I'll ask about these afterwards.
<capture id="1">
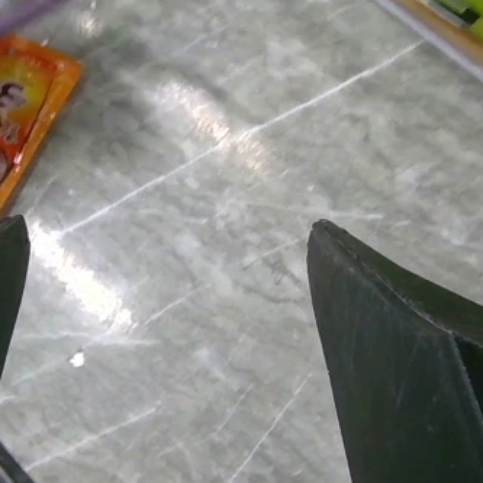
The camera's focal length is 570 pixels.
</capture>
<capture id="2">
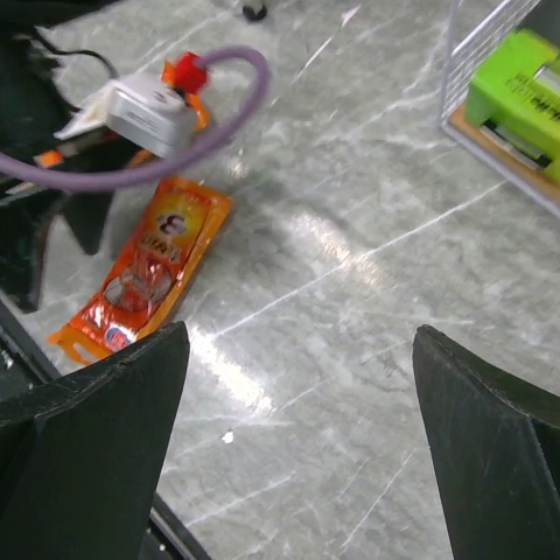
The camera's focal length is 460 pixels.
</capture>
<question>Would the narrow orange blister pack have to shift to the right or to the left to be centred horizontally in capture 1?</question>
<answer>right</answer>
